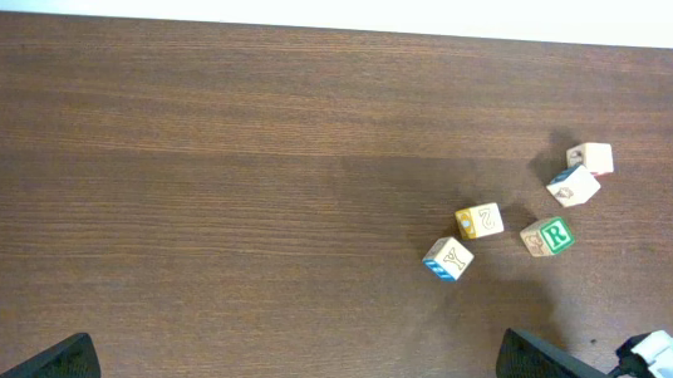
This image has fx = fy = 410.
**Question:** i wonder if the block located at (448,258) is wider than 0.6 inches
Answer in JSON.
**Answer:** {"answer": true}

